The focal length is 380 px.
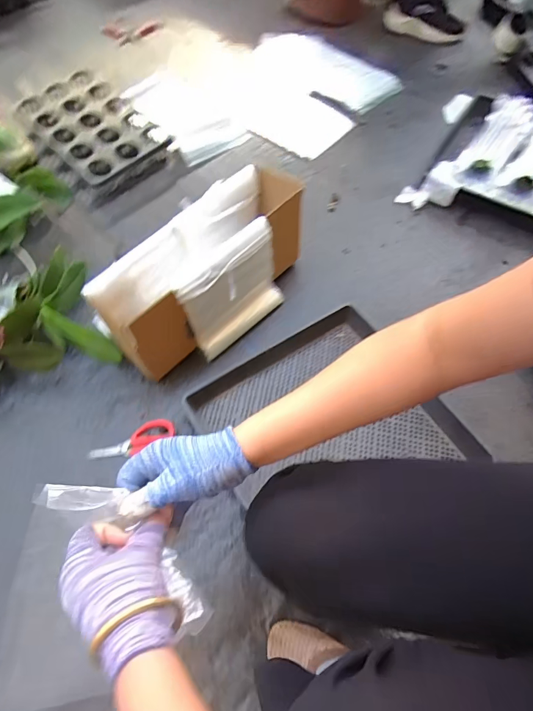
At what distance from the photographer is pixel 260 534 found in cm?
36.8

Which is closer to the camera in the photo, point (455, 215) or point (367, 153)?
point (455, 215)

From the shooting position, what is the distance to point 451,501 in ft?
1.198

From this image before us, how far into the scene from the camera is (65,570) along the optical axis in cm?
27.5

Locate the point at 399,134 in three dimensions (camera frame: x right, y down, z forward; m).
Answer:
(0.362, -0.599, 1.172)

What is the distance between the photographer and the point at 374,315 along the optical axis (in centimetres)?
88.0

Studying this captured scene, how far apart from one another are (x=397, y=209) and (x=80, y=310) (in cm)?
80.9

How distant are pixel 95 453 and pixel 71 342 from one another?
0.239 meters

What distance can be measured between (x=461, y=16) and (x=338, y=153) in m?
0.712

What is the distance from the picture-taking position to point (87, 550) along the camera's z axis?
287 millimetres

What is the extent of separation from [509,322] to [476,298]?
32mm

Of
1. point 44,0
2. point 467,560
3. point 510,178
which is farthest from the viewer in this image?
point 44,0

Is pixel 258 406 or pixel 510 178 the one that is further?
pixel 510 178

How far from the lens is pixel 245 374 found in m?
0.769

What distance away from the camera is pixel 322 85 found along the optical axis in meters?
1.273

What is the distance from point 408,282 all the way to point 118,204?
2.511 feet

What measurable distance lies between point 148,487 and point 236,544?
37.4 cm

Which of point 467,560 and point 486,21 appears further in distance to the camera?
point 486,21

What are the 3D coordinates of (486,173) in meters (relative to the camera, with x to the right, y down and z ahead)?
(0.510, -0.413, 0.992)

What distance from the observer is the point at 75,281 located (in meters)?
0.819

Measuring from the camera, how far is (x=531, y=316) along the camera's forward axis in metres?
0.321

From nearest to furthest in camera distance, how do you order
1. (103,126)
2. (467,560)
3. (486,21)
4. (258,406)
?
(467,560), (258,406), (103,126), (486,21)

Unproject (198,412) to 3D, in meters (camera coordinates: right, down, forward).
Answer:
(-0.139, 0.118, 0.737)
